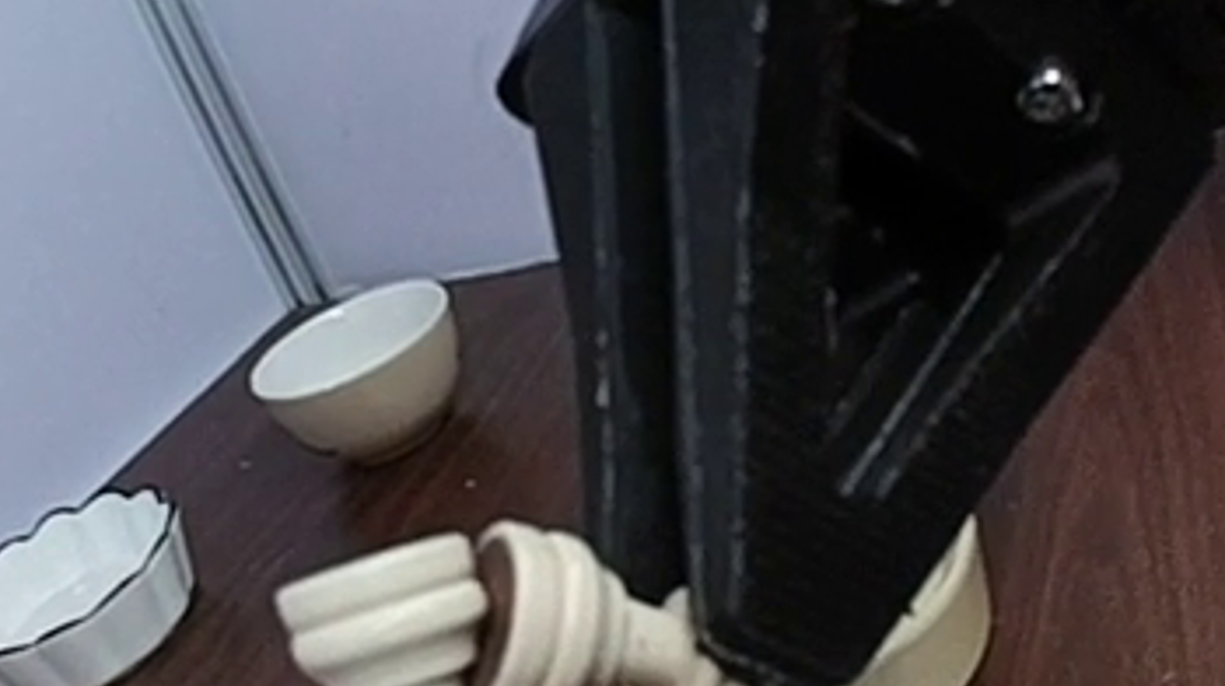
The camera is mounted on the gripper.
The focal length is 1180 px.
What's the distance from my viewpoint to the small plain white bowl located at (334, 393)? 573 mm
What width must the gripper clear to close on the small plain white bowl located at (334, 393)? 103 mm
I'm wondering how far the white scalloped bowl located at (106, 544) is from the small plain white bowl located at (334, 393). 163 mm
